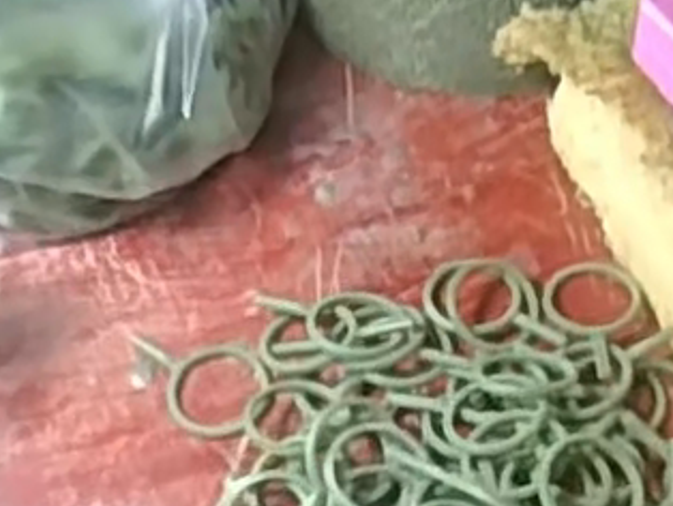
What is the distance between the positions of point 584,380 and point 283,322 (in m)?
0.07

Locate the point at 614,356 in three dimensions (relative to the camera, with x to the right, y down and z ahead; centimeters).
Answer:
(6.0, 2.3, 29.3)

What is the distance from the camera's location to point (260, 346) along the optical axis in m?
0.31

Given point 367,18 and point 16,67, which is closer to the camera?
point 16,67

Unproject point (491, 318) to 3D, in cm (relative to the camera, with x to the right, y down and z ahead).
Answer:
(3.5, 1.5, 31.1)

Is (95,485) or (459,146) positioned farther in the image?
(459,146)

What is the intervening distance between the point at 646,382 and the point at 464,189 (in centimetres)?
6.7

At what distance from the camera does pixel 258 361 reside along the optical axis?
0.31 meters

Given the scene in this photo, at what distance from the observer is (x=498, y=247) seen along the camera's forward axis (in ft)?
1.06

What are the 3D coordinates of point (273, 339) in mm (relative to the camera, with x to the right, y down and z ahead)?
(-14, 19, 309)

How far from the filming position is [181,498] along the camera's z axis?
0.29 m

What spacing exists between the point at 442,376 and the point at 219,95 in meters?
0.09

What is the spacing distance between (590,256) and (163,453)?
0.11 metres

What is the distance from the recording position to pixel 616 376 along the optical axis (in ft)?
0.95

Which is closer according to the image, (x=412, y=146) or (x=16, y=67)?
(x=16, y=67)

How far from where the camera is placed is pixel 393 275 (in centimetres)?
31.9

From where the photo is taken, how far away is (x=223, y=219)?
33.3 centimetres

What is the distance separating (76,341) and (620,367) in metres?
0.12

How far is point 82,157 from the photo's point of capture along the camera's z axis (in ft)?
1.05

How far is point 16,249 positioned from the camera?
13.02 inches
